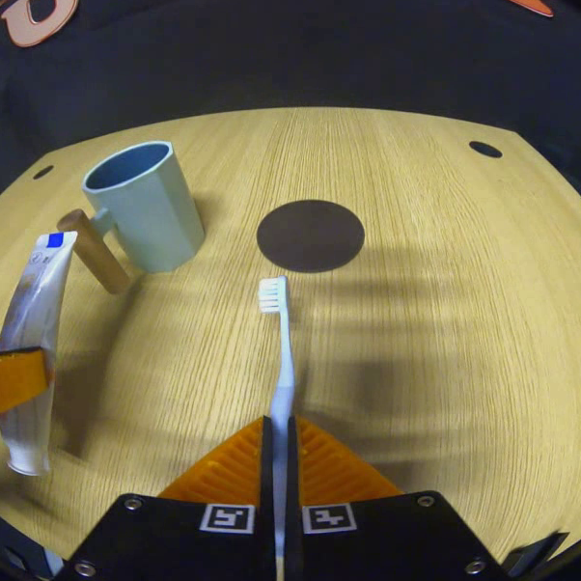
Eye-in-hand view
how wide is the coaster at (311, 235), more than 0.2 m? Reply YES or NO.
NO
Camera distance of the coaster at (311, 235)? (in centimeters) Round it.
Close to 24 cm.
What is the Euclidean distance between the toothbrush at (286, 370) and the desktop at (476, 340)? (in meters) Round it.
roughly 0.13 m
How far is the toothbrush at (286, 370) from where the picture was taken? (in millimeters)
157 mm from the camera.
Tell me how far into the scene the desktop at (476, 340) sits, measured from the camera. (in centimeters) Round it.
Estimated at 17 cm.
